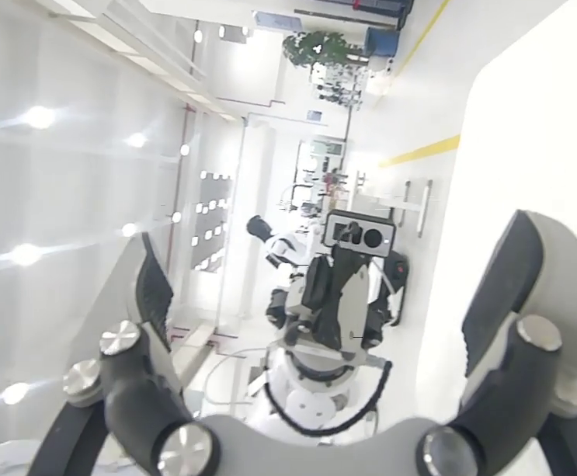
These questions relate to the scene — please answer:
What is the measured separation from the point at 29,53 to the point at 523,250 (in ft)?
19.10

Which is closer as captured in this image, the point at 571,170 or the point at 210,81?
the point at 571,170

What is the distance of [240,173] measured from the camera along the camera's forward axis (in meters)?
7.10

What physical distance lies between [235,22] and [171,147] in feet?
9.14

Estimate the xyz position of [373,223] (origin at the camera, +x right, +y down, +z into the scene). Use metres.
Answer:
(0.080, -0.015, 0.313)

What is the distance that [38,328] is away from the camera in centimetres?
503.4

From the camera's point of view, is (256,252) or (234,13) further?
(256,252)

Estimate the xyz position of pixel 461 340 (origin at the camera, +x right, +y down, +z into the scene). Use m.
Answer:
(0.240, 0.139, 0.465)

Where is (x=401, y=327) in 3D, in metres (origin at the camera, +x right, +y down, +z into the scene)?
(1.005, 0.764, 3.002)

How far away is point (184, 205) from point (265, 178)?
1.73 m

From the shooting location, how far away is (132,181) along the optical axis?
20.146 ft

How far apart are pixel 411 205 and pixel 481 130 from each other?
240.6 cm

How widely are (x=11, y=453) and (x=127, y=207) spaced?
616.8 cm

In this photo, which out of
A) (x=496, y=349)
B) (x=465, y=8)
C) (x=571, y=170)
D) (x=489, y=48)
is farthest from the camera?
(x=465, y=8)

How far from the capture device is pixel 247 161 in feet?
23.08

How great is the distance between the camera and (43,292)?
16.428 ft

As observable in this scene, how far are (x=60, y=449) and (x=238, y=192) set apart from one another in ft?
23.70

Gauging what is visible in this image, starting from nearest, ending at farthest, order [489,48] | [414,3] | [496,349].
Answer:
[496,349] → [489,48] → [414,3]

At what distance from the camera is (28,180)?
4.59 metres

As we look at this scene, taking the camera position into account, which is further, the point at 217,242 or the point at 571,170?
the point at 217,242

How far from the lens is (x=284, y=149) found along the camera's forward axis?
6875mm

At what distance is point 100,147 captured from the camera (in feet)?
17.96

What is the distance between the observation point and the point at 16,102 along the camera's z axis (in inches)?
171.14
